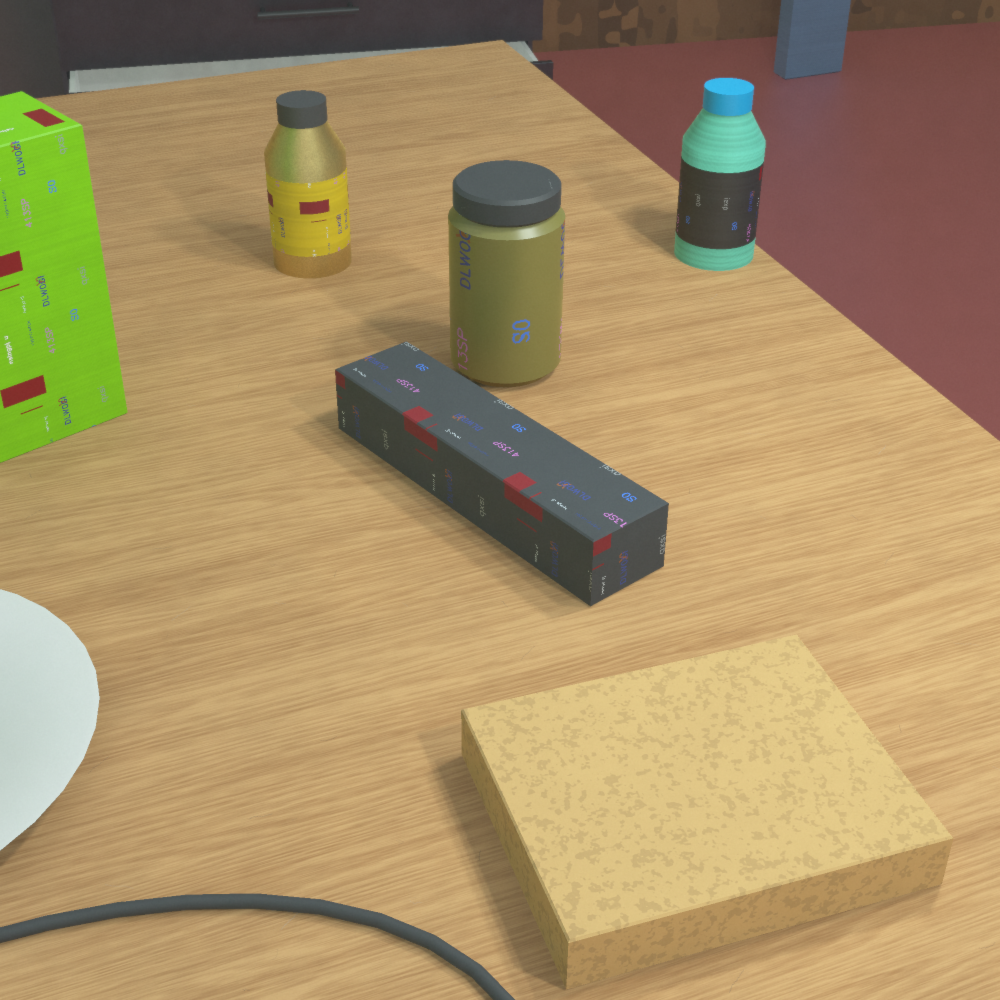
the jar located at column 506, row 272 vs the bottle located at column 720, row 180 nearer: the jar
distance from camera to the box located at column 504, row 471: 713 mm
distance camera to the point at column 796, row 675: 614 mm
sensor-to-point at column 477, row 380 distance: 848 mm
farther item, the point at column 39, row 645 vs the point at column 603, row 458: the point at column 603, row 458
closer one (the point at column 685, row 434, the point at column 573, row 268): the point at column 685, row 434
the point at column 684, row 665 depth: 619 mm
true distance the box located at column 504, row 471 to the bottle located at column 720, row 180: 317 mm
